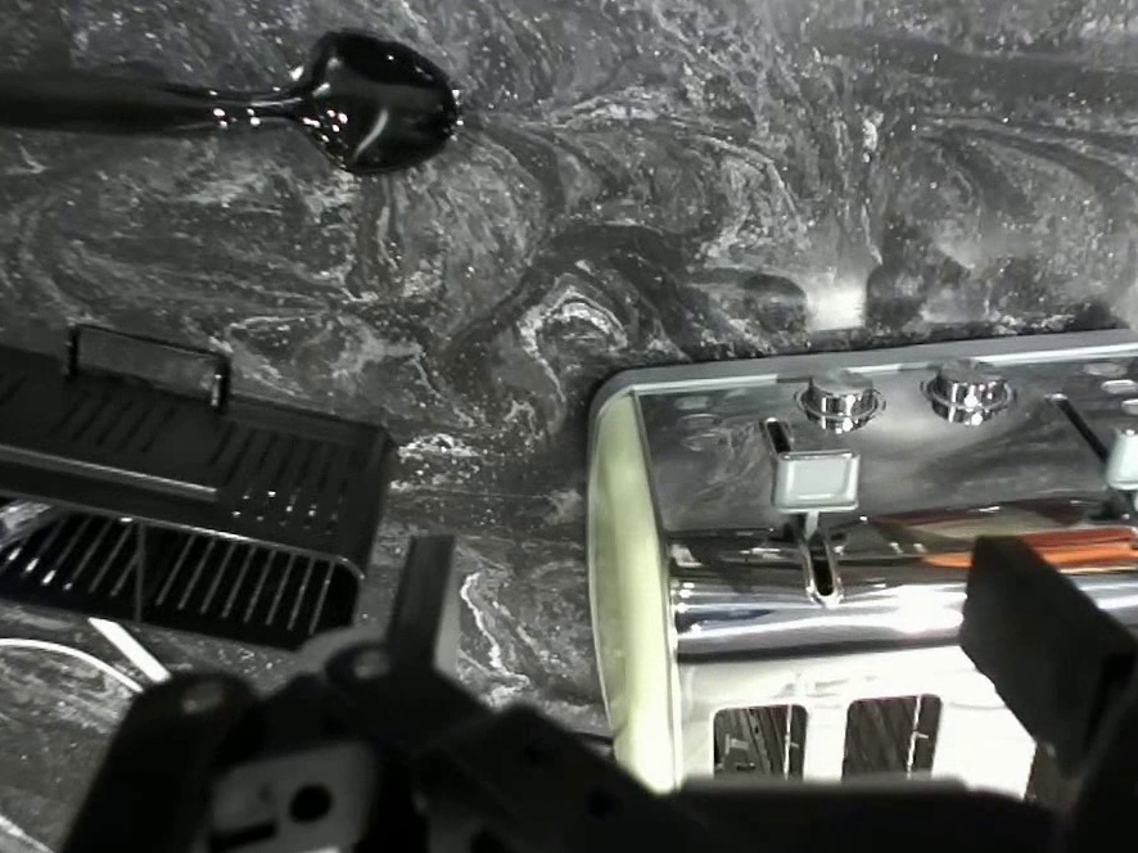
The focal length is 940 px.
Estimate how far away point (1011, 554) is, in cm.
14.8
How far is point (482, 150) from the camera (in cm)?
41.8
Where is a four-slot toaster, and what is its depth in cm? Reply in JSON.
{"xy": [934, 501], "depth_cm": 36.7}
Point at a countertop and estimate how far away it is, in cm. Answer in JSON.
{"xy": [497, 308], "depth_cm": 45.6}
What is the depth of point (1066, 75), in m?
0.404
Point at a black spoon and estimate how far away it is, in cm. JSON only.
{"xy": [369, 108], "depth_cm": 37.8}
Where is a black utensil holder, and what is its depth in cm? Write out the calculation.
Position in the image: (87, 451)
Endpoints: (28, 606), (81, 327)
Apparent span = sqrt((81 - 28)^2 + (606 - 327)^2) = 284 px
Real span ≈ 13.6 cm
Distance = focal length * real span / apparent span = 940 * 13.6 / 284 = 45.0 cm
